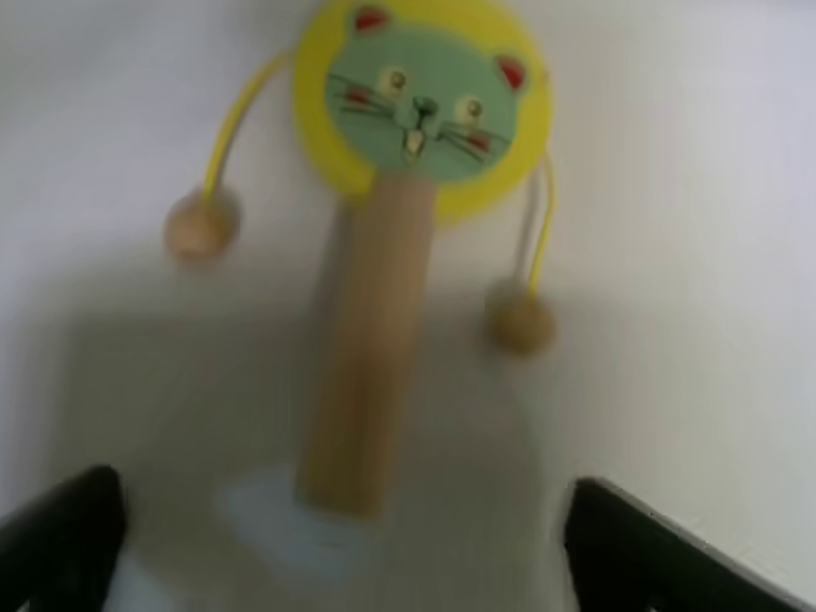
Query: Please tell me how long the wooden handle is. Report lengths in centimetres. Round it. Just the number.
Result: 6
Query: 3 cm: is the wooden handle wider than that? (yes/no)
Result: No
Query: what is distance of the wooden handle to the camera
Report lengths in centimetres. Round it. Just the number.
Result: 10
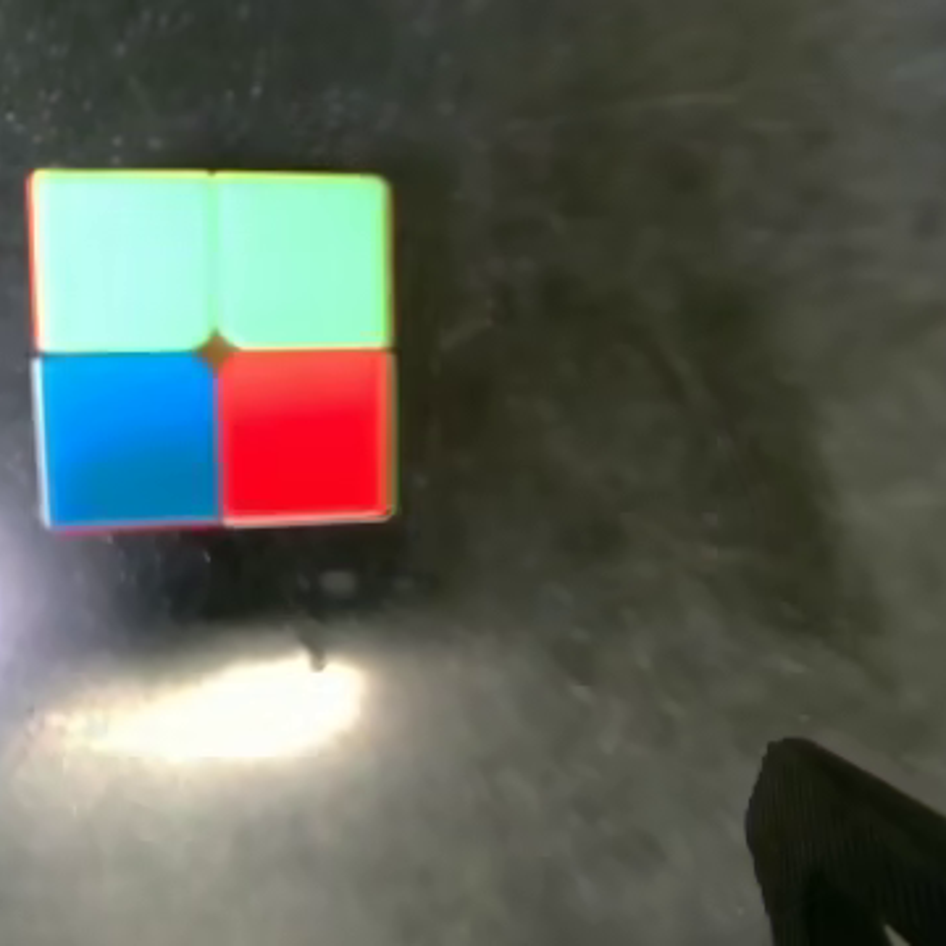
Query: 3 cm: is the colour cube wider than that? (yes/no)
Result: Yes
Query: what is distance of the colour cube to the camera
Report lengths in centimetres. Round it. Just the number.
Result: 12
